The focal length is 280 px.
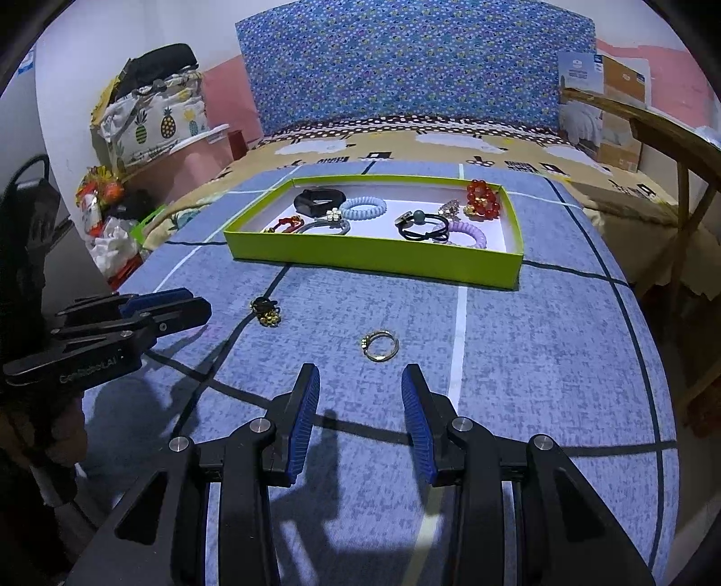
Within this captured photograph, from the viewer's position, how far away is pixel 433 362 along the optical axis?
0.161 metres

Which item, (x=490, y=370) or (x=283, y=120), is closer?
(x=490, y=370)

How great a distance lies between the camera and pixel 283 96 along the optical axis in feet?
3.914

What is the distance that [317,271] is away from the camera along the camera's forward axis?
9.31 inches

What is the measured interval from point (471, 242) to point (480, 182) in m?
0.090

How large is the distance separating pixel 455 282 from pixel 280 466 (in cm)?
18.4

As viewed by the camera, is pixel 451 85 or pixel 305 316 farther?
pixel 451 85

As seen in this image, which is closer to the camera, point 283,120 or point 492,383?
point 492,383

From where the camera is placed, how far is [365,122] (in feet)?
3.917

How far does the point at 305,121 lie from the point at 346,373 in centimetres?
157.4

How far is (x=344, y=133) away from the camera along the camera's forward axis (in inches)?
42.18

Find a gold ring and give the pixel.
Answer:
[381, 346]

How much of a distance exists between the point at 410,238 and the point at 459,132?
107.1 cm

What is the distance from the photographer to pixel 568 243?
22.8cm

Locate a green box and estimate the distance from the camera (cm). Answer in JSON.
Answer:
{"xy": [374, 259], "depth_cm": 21.9}

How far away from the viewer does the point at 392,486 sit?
0.111 m

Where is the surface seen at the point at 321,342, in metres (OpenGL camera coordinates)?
(-0.024, -0.027, -0.184)

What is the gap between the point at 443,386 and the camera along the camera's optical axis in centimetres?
14.8

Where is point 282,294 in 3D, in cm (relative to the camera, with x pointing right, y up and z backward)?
(-6.3, 0.7, -22.3)
